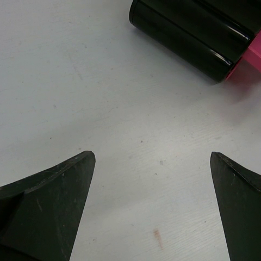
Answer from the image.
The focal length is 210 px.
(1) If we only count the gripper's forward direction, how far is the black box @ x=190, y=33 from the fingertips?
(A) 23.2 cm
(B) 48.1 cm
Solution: (A)
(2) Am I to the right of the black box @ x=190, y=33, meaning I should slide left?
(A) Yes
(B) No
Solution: (B)
